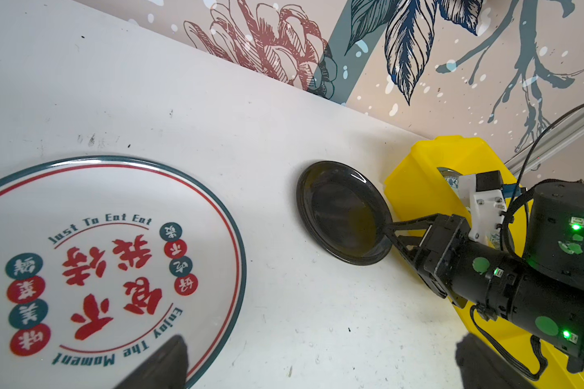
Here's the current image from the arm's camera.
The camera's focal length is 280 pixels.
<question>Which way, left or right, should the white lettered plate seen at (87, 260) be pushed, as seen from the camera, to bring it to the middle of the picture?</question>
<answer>right</answer>
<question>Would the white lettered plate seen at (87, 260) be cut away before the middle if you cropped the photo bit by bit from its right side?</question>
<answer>no</answer>
